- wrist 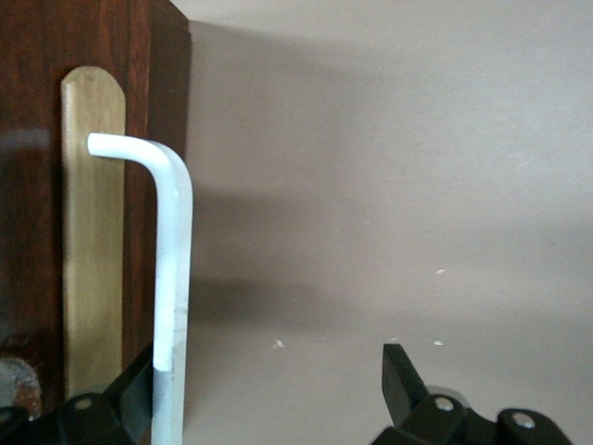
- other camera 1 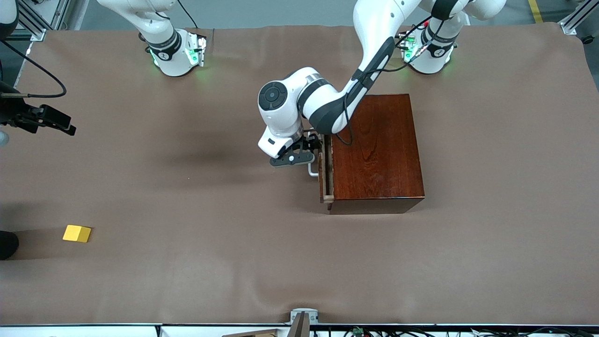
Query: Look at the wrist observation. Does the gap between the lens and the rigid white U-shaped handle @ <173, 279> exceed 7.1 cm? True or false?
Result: True.
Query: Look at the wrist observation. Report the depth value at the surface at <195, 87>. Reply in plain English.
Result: Roughly 26.7 cm.
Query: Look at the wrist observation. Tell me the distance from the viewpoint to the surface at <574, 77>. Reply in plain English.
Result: The surface at <574, 77> sits about 23.0 cm away.
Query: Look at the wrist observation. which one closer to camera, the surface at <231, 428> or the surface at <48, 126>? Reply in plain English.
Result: The surface at <48, 126> is in front.
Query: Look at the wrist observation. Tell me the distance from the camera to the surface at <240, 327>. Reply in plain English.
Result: 28.9 cm.
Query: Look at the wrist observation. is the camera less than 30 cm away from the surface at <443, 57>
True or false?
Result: True.
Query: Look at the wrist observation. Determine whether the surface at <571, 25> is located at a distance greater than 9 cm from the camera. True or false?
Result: True.
